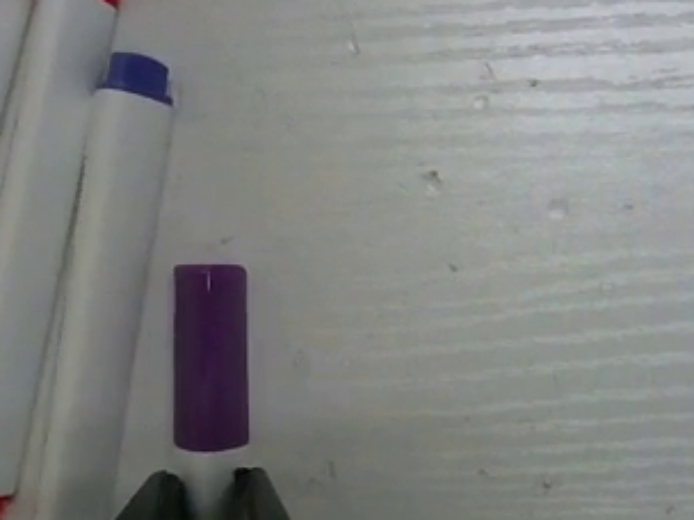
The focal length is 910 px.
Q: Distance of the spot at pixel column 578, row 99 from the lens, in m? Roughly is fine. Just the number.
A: 0.15
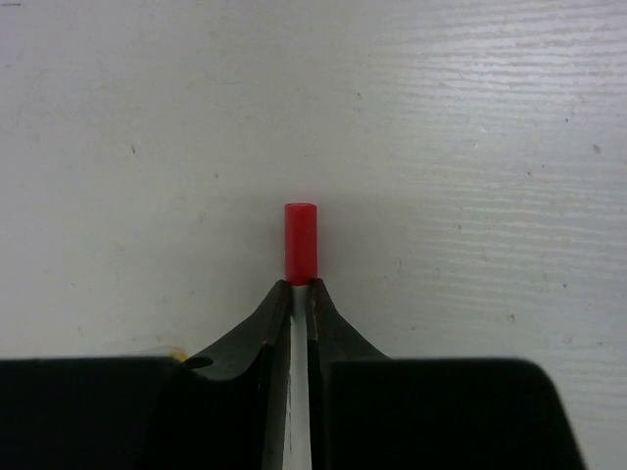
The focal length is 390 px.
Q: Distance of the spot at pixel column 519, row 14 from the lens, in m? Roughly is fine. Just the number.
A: 0.12
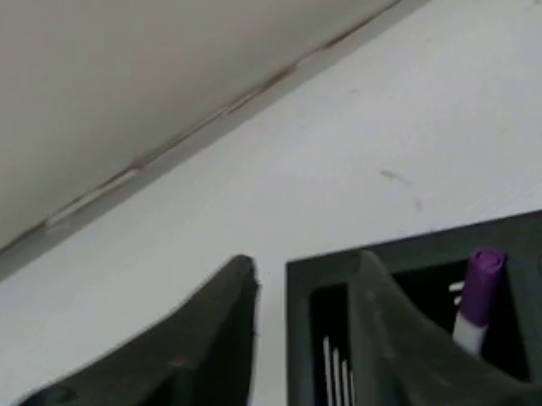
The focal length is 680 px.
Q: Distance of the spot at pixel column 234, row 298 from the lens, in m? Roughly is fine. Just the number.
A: 0.12
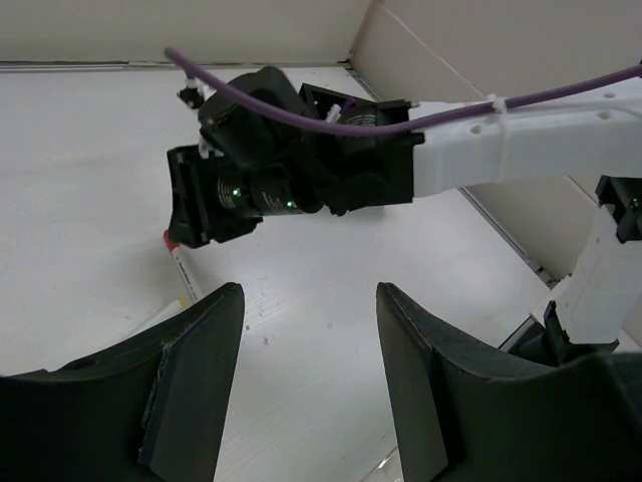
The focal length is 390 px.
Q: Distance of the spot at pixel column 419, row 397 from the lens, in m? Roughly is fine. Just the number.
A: 0.08
